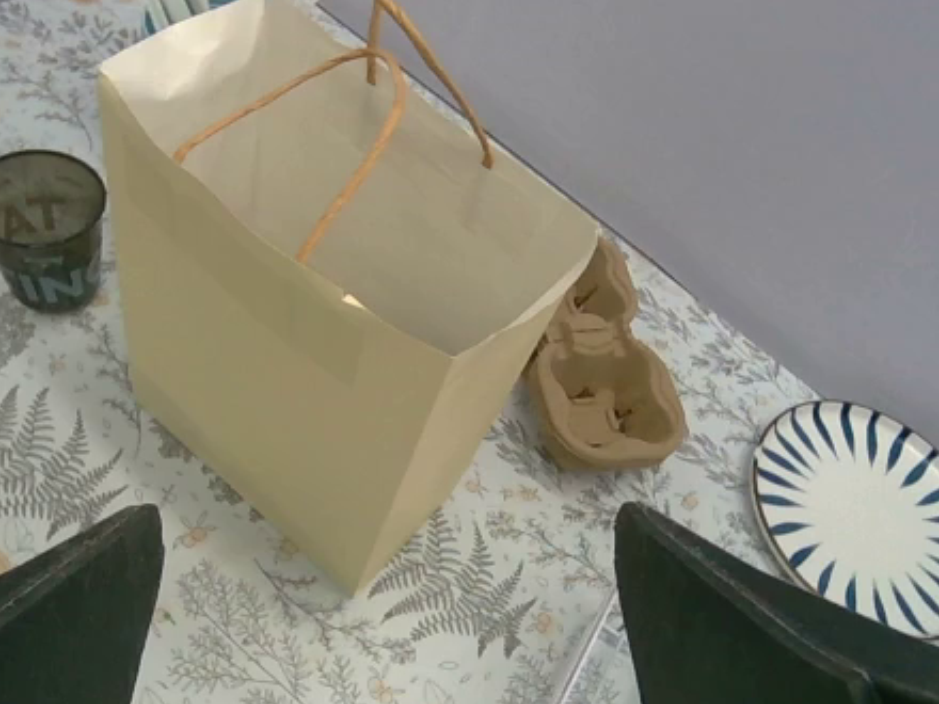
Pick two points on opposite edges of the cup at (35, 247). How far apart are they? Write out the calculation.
True span: about 10.9 cm
Opposite edges: (35, 150), (35, 308)
Span in the image = 308 - 150 = 158 px
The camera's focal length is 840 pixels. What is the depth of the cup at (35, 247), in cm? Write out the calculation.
Depth = focal length * true span / span in the image = 840 * 10.9 / 158 = 57.9 cm
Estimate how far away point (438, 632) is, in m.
0.549
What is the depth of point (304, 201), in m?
0.495
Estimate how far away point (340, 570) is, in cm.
53.0
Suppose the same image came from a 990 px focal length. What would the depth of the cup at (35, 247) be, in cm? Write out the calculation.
Depth = focal length * true span / span in the image = 990 * 10.9 / 158 = 68.3 cm
